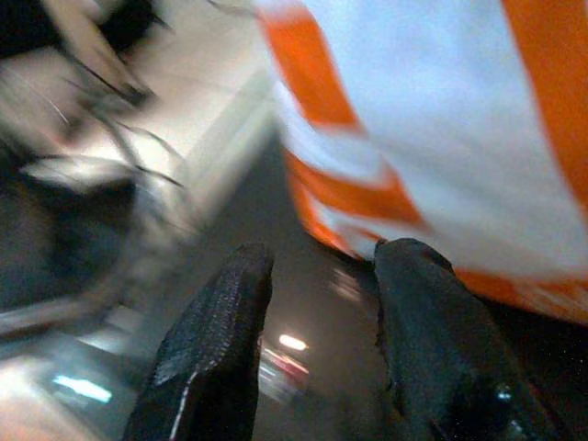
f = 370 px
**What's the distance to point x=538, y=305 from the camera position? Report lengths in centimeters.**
Roughly 19.5 centimeters.

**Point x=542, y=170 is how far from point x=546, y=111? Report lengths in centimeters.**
approx 2.2 centimeters

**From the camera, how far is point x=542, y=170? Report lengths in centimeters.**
Roughly 12.1 centimeters from the viewpoint.

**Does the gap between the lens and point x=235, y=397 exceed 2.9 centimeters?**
yes

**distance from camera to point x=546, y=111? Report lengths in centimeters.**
That's 10.7 centimeters.

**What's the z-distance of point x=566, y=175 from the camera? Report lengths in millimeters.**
118 millimeters or so.

